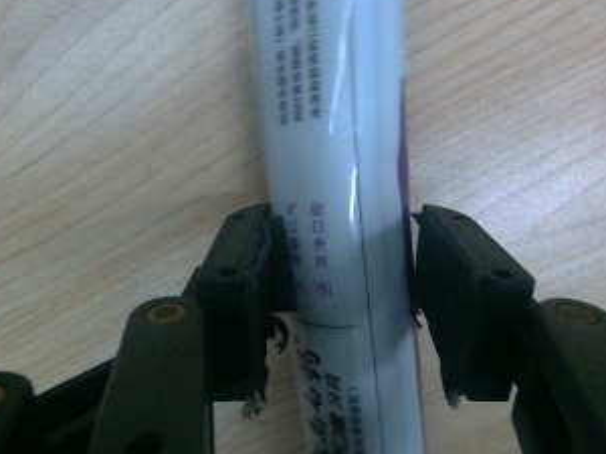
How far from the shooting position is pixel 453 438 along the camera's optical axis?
0.131 m

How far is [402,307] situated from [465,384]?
0.018 m

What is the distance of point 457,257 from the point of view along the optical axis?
0.077 meters

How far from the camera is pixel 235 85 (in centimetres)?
11.3

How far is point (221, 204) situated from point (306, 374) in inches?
2.00

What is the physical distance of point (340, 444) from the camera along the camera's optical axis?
0.289 feet

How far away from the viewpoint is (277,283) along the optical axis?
0.292ft

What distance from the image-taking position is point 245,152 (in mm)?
116

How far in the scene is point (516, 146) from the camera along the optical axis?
118 mm

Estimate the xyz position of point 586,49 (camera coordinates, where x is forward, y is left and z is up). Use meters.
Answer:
(0.114, -0.074, 0.047)

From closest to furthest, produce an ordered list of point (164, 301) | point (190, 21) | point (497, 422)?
1. point (164, 301)
2. point (190, 21)
3. point (497, 422)

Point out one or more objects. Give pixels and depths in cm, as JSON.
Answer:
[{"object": "white tube", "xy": [342, 188], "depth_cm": 8.1}]

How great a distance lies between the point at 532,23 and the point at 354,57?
0.213 ft

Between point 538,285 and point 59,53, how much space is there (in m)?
0.143

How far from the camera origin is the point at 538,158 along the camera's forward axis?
118 millimetres

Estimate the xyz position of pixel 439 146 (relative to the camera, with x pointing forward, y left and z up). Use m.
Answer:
(0.117, -0.037, 0.022)

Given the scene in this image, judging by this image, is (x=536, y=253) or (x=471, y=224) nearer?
(x=471, y=224)

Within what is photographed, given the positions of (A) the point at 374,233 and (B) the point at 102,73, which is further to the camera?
(B) the point at 102,73
